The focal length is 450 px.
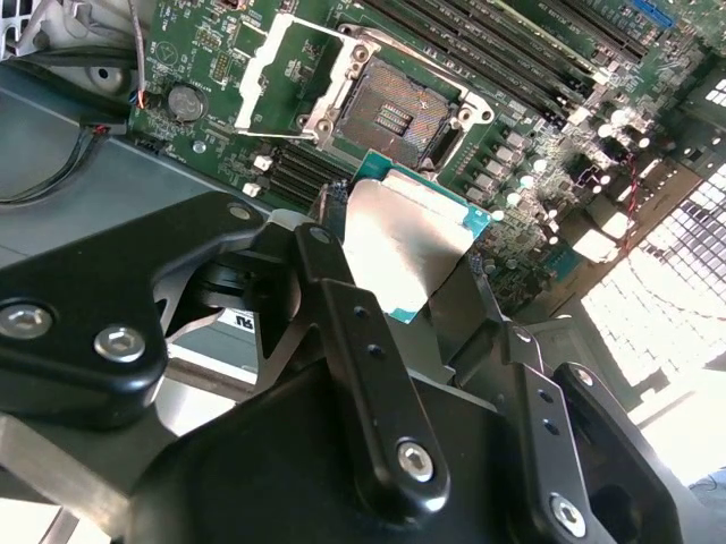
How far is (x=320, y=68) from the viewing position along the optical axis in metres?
0.255

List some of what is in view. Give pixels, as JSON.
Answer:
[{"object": "cpu cover", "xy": [258, 79]}]

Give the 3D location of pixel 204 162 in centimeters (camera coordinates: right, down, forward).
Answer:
(-10.2, -6.9, 29.0)

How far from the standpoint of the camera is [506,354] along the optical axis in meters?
0.111

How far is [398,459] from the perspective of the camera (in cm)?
6.2

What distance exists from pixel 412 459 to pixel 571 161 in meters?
0.270

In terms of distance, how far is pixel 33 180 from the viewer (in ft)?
0.720

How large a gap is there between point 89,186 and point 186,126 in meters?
0.071

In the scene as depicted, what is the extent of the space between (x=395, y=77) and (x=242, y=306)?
195 mm

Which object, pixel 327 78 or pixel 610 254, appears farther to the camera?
pixel 610 254

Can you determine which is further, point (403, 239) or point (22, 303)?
point (403, 239)

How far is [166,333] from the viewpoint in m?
0.094

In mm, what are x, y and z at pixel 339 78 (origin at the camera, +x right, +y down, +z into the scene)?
(-13, -108, 252)

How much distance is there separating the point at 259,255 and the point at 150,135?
0.729 feet

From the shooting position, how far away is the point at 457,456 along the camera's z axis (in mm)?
77

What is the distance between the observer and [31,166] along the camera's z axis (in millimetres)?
226

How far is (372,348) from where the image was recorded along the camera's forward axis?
0.080 m

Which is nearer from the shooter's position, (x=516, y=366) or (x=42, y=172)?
(x=516, y=366)
